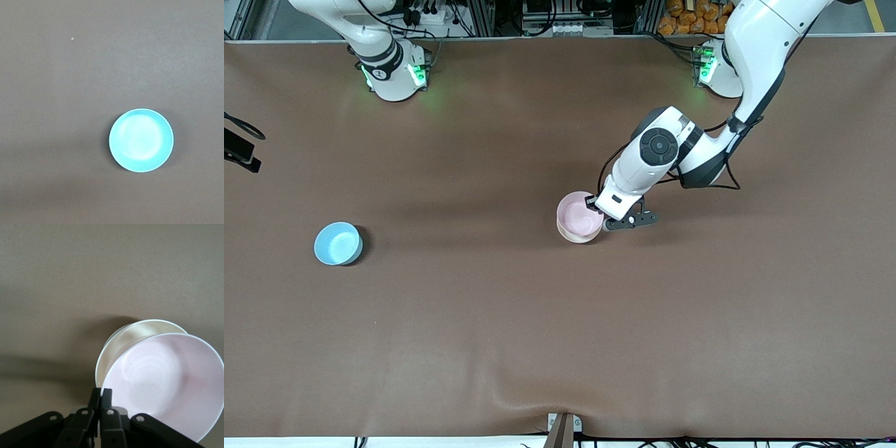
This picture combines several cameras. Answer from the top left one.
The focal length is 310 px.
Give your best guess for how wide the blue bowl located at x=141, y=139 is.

123 mm

